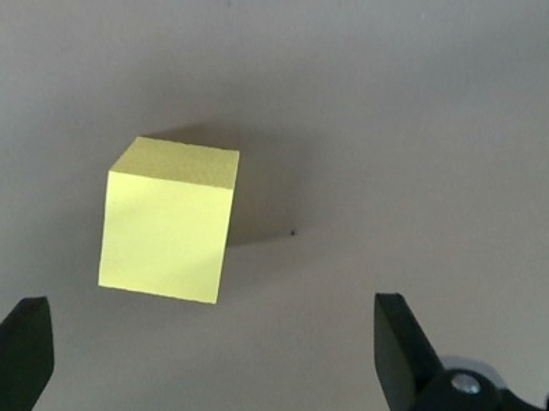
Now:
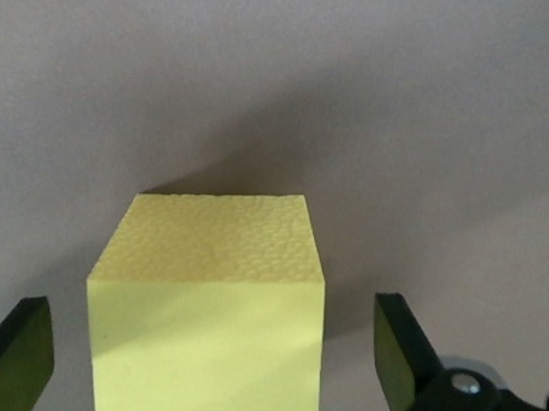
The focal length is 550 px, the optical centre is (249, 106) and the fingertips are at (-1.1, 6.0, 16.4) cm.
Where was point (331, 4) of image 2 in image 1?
[270, 38]
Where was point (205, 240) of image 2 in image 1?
[175, 163]
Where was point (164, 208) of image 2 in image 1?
[154, 145]
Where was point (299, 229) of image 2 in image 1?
[230, 166]
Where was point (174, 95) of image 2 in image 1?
[169, 79]
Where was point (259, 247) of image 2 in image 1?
[204, 171]
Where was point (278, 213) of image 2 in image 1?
[220, 157]
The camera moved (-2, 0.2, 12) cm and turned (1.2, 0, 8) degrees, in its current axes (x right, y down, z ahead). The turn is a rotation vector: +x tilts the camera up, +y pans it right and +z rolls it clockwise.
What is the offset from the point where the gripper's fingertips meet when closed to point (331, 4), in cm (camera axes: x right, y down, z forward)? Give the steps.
Same point in image 1: (270, 38)
Lens distortion: small
Without the rotation = (270, 38) rotated by (-1.2, 0, -8) degrees = (261, 47)
Shift in x = 261 - 331 = -70 px
Pixels from centre = 261 - 249 = 12 px
Depth = (focal length * move right - pixels from centre * move ahead) / shift = (550 * (-2) - 12 * 12) / (-70) = (-1100 - 144) / (-70) = -1244 / (-70) = 17.8 cm
Right of the camera = (x - centre x) * depth / focal length = (331 - 249) * 17.8 / 550 = 2.7 cm
Down from the camera = (y - centre y) * depth / focal length = (4 - 106) * 17.8 / 550 = -3.3 cm
Offset = (right, down, depth) - fingertips = (2.7, -3.3, 17.8) - (-1.1, 6.0, 16.4) = (3.8, -9.3, 1.4) cm
Is that point where the fingertips would close? no
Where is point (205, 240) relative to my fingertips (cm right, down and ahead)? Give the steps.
Same point in image 1: (175, 163)
Lens distortion: small
Without the rotation = (175, 163) rotated by (-1.2, 0, -8) degrees = (184, 184)
Shift in y = 184 - 240 = -56 px
Pixels from centre = 184 - 106 = 78 px
Depth = (focal length * move down - pixels from centre * move ahead) / shift = (550 * 0.2 - 78 * 12) / (-56) = (110 - 936) / (-56) = -826 / (-56) = 14.8 cm
Right of the camera = (x - centre x) * depth / focal length = (205 - 249) * 14.8 / 550 = -1.2 cm
Down from the camera = (y - centre y) * depth / focal length = (240 - 106) * 14.8 / 550 = 3.6 cm
Offset = (right, down, depth) - fingertips = (-1.2, 3.6, 14.8) - (-1.1, 6.0, 16.4) = (-0.1, -2.4, -1.6) cm
Is that point where the fingertips would close? no
